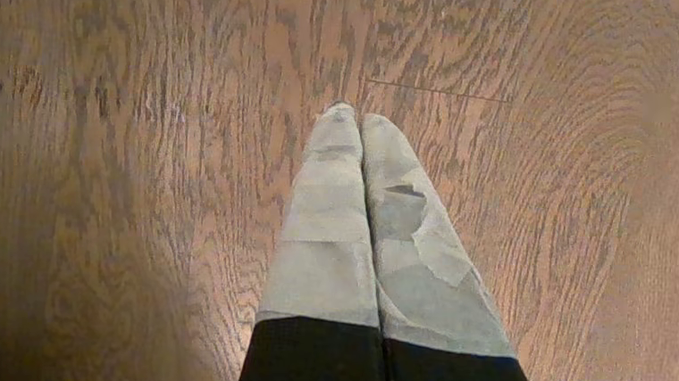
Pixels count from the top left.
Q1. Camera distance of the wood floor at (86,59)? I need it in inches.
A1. 19.0

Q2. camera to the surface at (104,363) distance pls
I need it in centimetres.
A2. 56.5

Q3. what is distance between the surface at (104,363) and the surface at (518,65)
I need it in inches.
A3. 19.2

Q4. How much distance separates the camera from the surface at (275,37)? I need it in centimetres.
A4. 49.3

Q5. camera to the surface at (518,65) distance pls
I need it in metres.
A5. 0.521

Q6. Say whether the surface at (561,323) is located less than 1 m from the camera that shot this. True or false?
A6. True.

